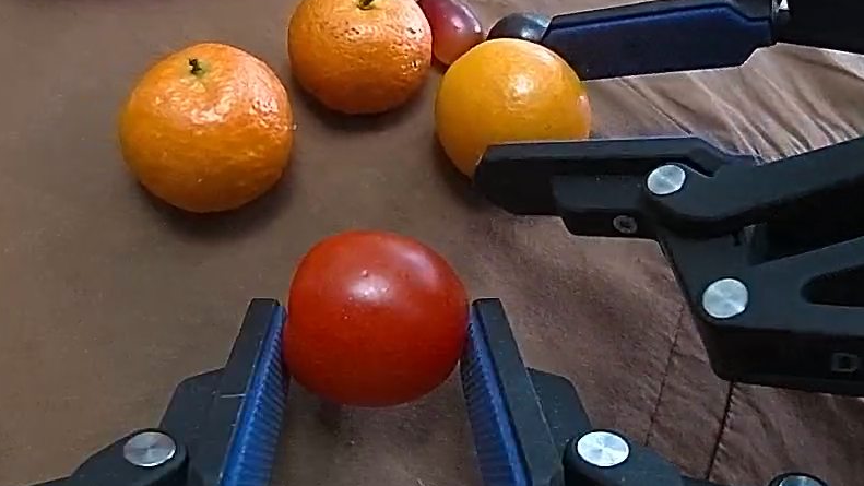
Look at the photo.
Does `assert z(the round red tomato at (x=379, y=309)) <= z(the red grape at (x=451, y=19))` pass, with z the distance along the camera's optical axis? yes
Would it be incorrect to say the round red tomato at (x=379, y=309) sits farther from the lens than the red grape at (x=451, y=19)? yes
